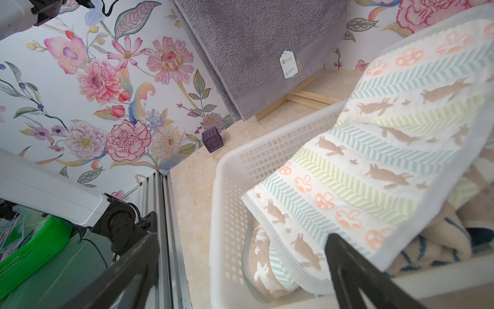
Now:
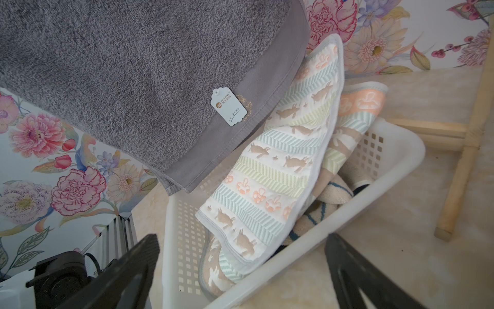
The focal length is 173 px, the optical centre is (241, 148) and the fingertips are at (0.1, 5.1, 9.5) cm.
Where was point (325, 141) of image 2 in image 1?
[457, 163]
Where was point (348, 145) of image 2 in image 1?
[487, 175]
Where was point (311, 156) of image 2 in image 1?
[420, 176]
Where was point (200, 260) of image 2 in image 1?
[244, 247]
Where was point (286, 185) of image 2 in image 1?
[369, 200]
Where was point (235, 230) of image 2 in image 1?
[291, 230]
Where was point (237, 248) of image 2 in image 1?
[296, 255]
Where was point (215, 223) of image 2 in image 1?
[263, 214]
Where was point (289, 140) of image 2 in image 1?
[375, 144]
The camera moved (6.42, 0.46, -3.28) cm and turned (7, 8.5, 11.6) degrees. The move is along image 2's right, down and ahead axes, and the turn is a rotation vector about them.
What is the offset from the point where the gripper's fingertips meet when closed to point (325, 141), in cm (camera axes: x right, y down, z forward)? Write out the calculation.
Match in image 1: (457, 163)
Lens distortion: small
With the camera's turn undone = (457, 163) rotated by (-7, -8.5, -11.6) degrees = (403, 145)
Shift in x = 403 − 325 = 78 px
Pixels from centre = 403 − 241 = 162 px
Depth = (focal length × move right − pixels from centre × move ahead) / shift = (173 × 6.42 − 162 × (-3.28)) / 78 = (1110.66 − (-531.36)) / 78 = 1642.02 / 78 = 21.1 cm
Right of the camera = (x − centre x) × depth / focal length = (325 − 241) × 21.1 / 173 = 10.2 cm
Down from the camera = (y − centre y) × depth / focal length = (141 − 148) × 21.1 / 173 = -0.9 cm
Offset = (right, down, depth) − fingertips = (10.2, -0.9, 21.1) − (0.1, 5.1, 9.5) = (10.1, -6.0, 11.6) cm
Between the fingers? no
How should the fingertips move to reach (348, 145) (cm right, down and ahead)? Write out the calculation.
Match in image 1: (487, 175)
Lens distortion: small
With the camera's turn undone = (487, 175) rotated by (-7, -8.5, -11.6) degrees = (426, 150)
Shift in x = 426 − 348 = 78 px
Pixels from centre = 426 − 241 = 185 px
Depth = (focal length × move right − pixels from centre × move ahead) / shift = (173 × 6.42 − 185 × (-3.28)) / 78 = (1110.66 − (-606.8)) / 78 = 1717.46 / 78 = 22.0 cm
Right of the camera ≈ 13.7 cm
Down from the camera ≈ -0.3 cm
Offset = (right, down, depth) − fingertips = (13.7, -0.3, 22.0) − (0.1, 5.1, 9.5) = (13.6, -5.4, 12.5) cm
Between the fingers? no
